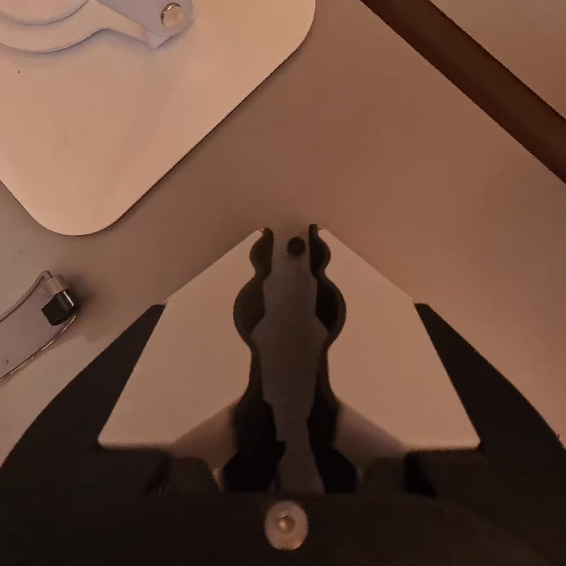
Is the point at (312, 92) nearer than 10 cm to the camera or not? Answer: no
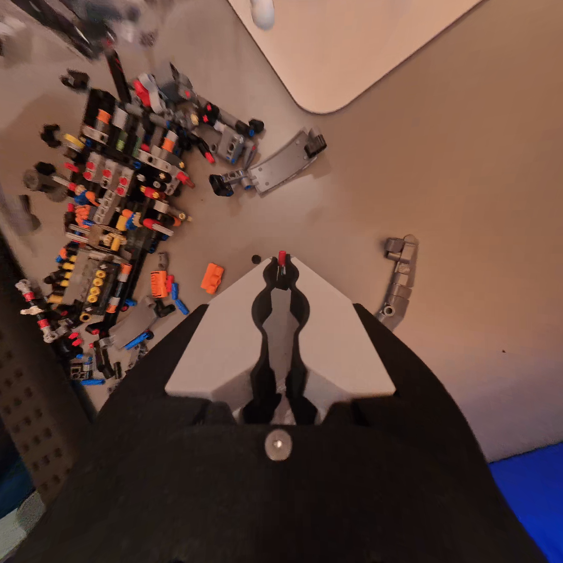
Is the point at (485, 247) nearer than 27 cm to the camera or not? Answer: yes
